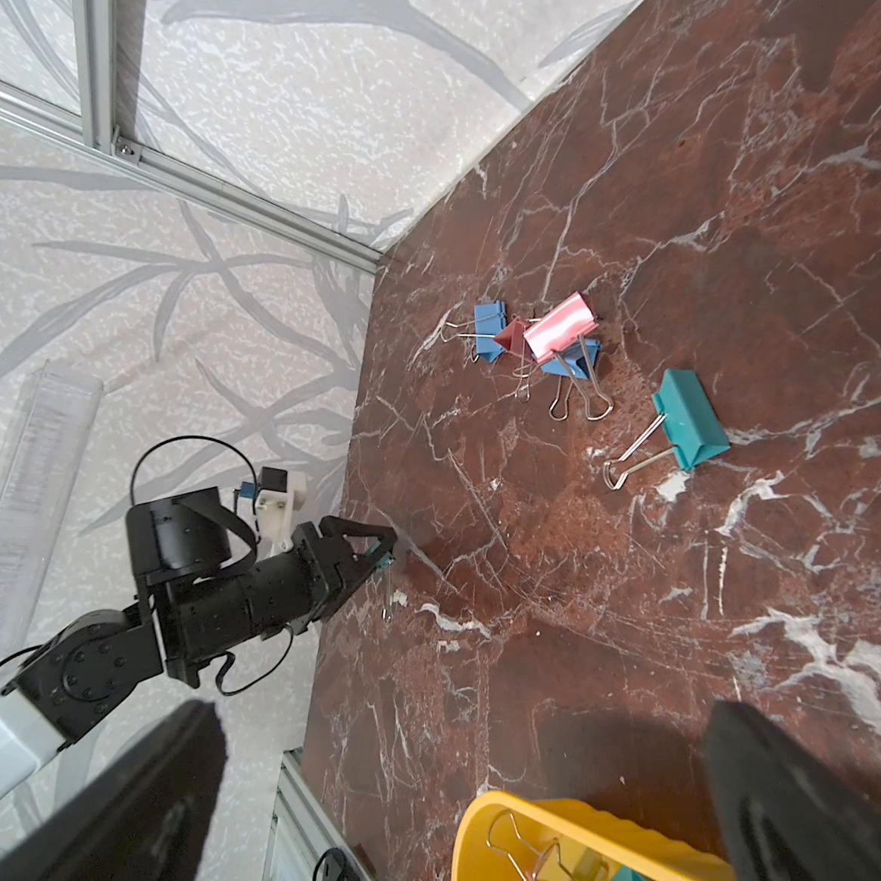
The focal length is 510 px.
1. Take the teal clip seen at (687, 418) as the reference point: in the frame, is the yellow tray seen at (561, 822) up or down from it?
down
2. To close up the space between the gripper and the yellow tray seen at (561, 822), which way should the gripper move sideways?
right
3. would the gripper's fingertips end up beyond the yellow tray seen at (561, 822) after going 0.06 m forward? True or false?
False
